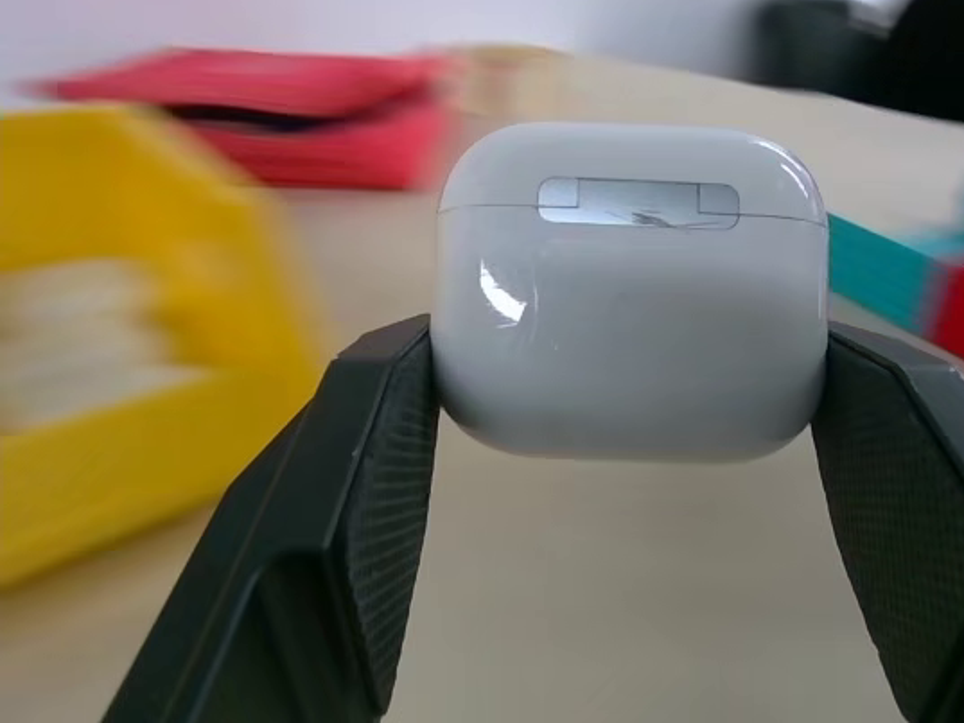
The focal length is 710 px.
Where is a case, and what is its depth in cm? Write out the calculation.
Location: (632, 289)
Endpoints: (434, 285), (829, 301)
Size in pixels = √((829 - 434)² + (301 - 285)²) = 395 px
Real size ≈ 5.1 cm
Distance = focal length · real size / size in pixels = 710 · 5.1 / 395 = 9.2 cm
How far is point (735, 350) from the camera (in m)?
0.086
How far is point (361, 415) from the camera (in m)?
0.070
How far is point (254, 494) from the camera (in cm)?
6.2
